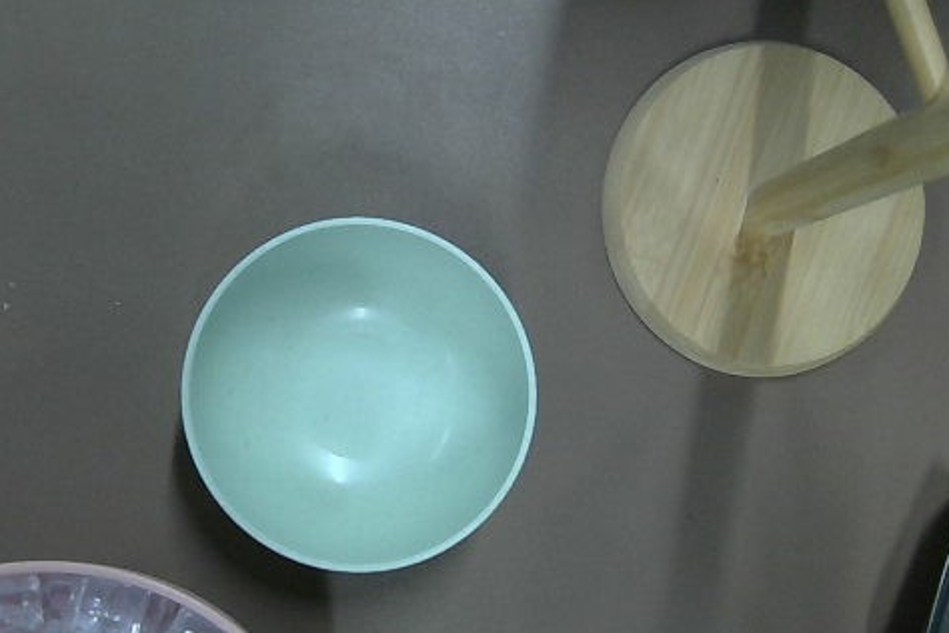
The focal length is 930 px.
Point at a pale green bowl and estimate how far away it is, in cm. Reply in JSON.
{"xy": [361, 379], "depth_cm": 39.7}
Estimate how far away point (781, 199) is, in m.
0.383
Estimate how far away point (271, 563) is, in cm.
40.3
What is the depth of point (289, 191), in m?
0.404
